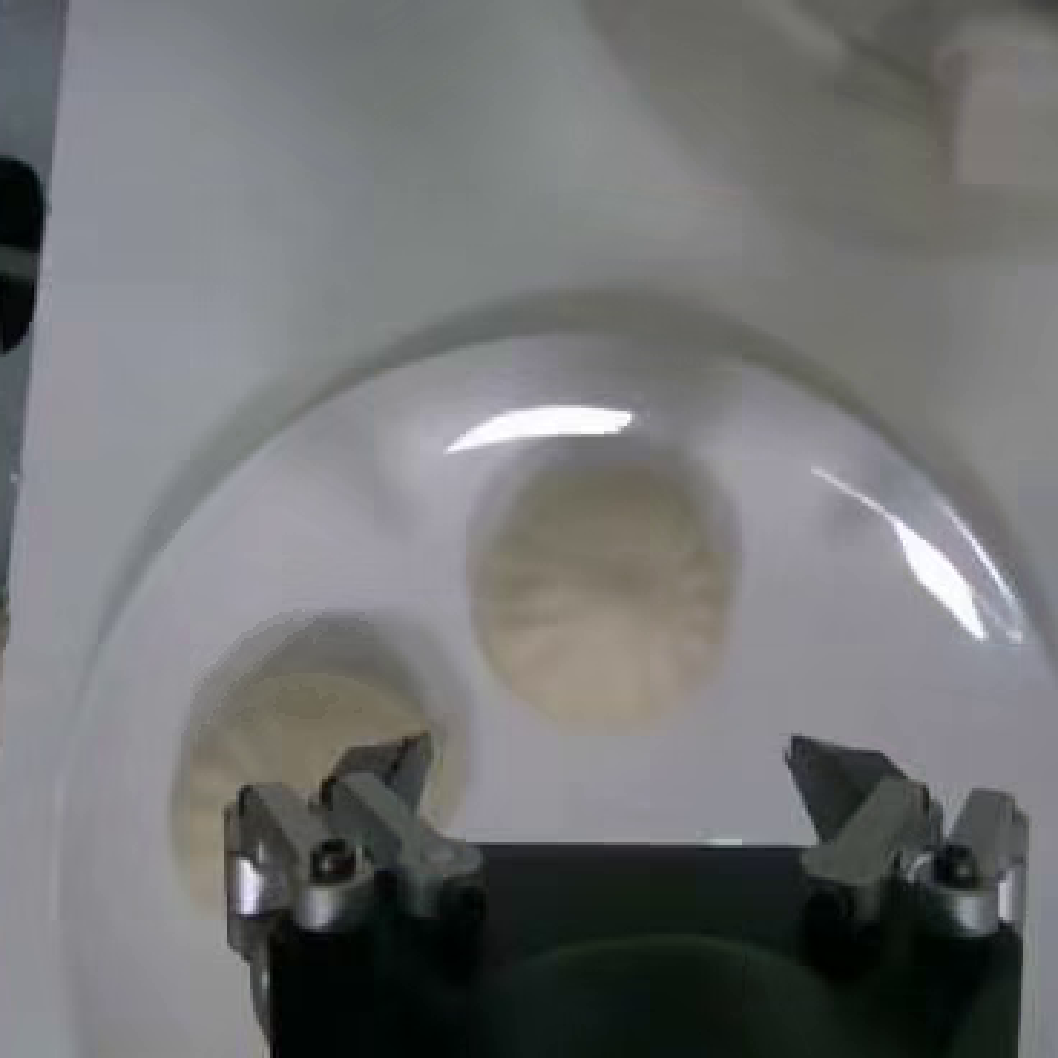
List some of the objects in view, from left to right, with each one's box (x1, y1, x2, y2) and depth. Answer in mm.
round beige bun: [172, 673, 451, 908]; 266 mm
round beige bun: [472, 466, 733, 730]; 279 mm

